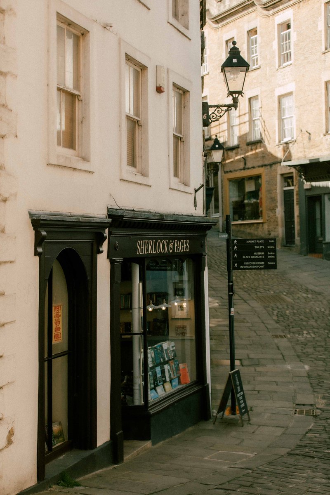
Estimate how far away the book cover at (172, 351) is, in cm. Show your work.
Opposite edges: (171, 341), (173, 358)
Real span: about 30.7 cm
Span in pixels = sqrt((173 - 171)^2 + (358 - 341)^2) = 17 px
Focal length: about 590 px
Distance = focal length * real span / span in pixels = 590 * 30.7 / 17 = 1065.5 cm
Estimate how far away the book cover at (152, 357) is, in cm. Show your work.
Opposite edges: (151, 346), (152, 366)
Real span: about 32.6 cm
Span in pixels = sqrt((152 - 151)^2 + (366 - 346)^2) = 20 px
Distance = focal length * real span / span in pixels = 590 * 32.6 / 20 = 961.7 cm
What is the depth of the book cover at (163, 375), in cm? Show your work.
Opposite edges: (162, 365), (165, 382)
Real span: about 30.7 cm
Span in pixels = sqrt((165 - 162)^2 + (382 - 365)^2) = 17 px
Distance = focal length * real span / span in pixels = 590 * 30.7 / 17 = 1065.5 cm
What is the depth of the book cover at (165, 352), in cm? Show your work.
Opposite edges: (165, 342), (166, 360)
Real span: about 32.8 cm
Span in pixels = sqrt((166 - 165)^2 + (360 - 342)^2) = 18 px
Distance = focal length * real span / span in pixels = 590 * 32.8 / 18 = 1075.1 cm
